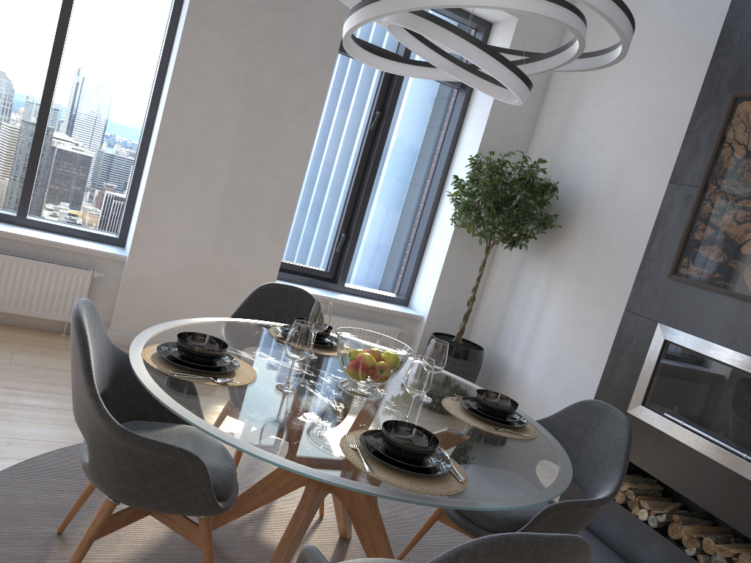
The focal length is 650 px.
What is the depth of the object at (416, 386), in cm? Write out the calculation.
Opposite edges: (431, 369), (405, 421)
Actual span: about 18.0 cm
Span in the image = sqrt((431 - 405)^2 + (421 - 369)^2) = 58 px
Depth = focal length * actual span / span in the image = 650 * 18.0 / 58 = 201.7 cm
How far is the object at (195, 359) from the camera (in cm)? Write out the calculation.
Opposite edges: (158, 345), (239, 364)
Actual span: about 25.8 cm
Span in the image = sqrt((239 - 158)^2 + (364 - 345)^2) = 83 px
Depth = focal length * actual span / span in the image = 650 * 25.8 / 83 = 202.0 cm
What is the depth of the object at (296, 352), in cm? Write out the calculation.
Opposite edges: (306, 320), (282, 391)
Actual span: about 23.1 cm
Span in the image = sqrt((306 - 282)^2 + (391 - 320)^2) = 75 px
Depth = focal length * actual span / span in the image = 650 * 23.1 / 75 = 200.2 cm
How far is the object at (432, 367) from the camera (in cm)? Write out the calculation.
Opposite edges: (443, 340), (423, 400)
Actual span: about 23.2 cm
Span in the image = sqrt((443 - 423)^2 + (400 - 340)^2) = 63 px
Depth = focal length * actual span / span in the image = 650 * 23.2 / 63 = 239.4 cm
